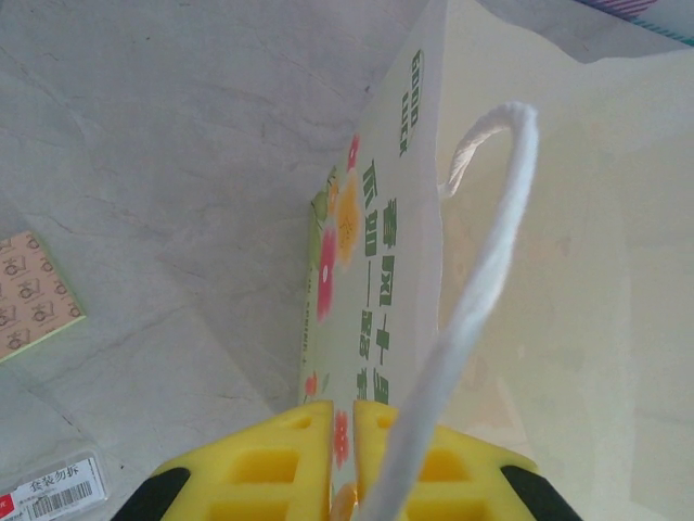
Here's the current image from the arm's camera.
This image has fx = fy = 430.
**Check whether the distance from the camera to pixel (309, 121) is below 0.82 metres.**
yes

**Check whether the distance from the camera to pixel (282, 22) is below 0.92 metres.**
yes

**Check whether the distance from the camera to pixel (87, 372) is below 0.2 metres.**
no

